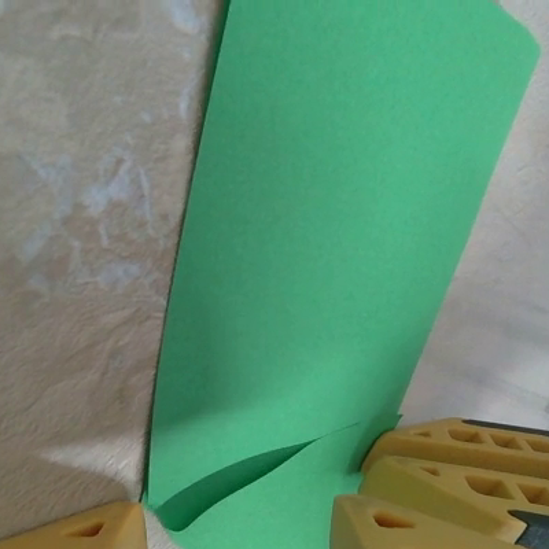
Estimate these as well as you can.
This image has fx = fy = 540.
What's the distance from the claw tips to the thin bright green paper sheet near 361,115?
It measures 3.0 inches.
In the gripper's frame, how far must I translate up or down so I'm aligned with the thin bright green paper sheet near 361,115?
It's 2.5 inches up.
